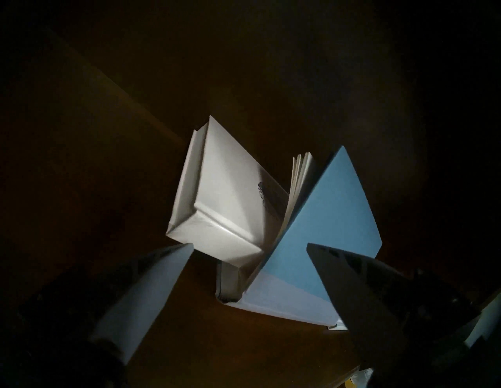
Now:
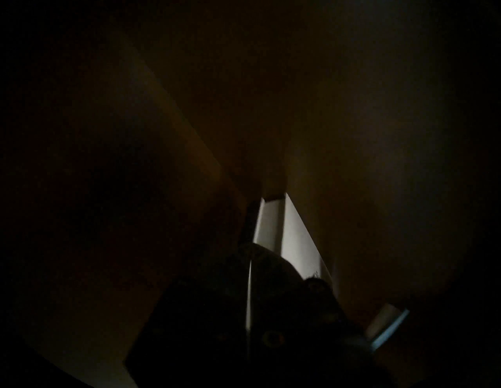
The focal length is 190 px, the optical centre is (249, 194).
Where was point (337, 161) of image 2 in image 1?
[210, 47]
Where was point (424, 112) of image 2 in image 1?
out of view
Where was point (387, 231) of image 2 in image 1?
[301, 109]
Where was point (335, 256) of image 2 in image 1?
[276, 164]
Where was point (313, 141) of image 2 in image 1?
[182, 38]
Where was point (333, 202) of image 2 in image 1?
[233, 92]
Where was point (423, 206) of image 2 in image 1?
[313, 64]
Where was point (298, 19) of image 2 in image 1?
out of view
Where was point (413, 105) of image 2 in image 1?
out of view
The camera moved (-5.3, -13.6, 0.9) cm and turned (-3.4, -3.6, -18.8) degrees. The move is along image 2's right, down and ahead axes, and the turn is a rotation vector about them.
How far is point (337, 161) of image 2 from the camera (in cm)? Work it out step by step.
Match in image 1: (210, 47)
Lens distortion: too large to triangulate
Depth ~ 15.8 cm
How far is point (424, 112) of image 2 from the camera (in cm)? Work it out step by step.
Match in image 1: out of view, so can't triangulate
Depth ~ 11.2 cm
